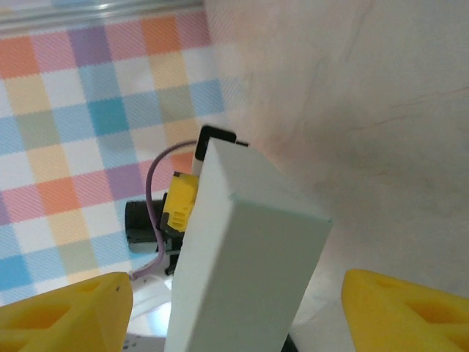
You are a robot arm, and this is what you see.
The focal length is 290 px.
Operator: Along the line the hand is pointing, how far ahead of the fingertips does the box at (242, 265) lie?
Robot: 1.4 cm
